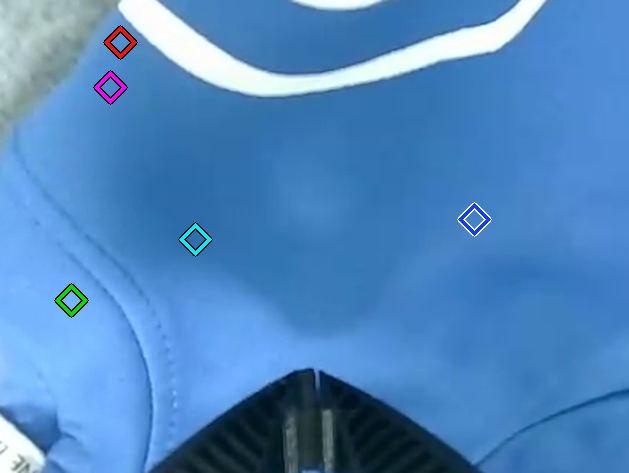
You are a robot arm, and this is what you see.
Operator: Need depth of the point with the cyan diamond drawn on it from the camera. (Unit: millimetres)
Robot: 119
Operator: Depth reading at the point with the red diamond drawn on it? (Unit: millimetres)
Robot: 106
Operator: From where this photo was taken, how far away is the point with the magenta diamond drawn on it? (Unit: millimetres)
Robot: 108
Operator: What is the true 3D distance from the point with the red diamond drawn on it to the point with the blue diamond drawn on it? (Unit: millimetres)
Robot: 68
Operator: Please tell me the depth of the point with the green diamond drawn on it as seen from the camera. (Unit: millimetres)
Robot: 117
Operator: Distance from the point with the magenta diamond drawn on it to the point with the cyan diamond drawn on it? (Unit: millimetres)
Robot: 29
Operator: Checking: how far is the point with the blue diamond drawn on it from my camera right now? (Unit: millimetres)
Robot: 122
